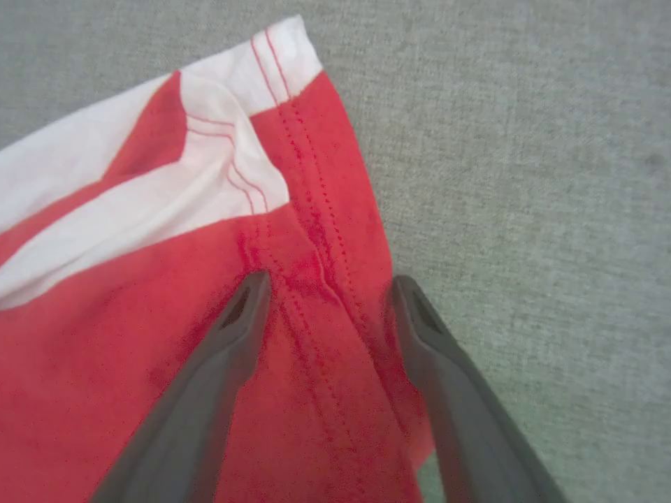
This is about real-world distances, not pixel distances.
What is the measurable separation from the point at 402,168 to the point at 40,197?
0.12 metres

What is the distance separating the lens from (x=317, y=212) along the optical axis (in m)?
0.10

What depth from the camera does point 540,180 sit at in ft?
0.35

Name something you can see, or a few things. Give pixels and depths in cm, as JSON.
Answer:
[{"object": "stitched hem", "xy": [323, 228], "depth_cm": 10.5}]

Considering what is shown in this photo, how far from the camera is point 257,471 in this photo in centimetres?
10.3

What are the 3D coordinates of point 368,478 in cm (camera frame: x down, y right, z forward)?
(6.6, 1.0, 10.0)

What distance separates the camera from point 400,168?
0.360 feet

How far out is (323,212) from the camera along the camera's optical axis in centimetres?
10.5

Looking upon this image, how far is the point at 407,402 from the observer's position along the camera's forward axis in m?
0.10

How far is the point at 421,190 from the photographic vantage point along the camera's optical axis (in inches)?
4.28

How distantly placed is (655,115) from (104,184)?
0.17 meters

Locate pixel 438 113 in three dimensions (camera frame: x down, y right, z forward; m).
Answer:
(-0.043, 0.032, 0.110)

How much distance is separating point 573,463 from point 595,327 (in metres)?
0.04

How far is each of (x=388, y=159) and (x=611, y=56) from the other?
0.243 feet

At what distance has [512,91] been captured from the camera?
4.26 inches
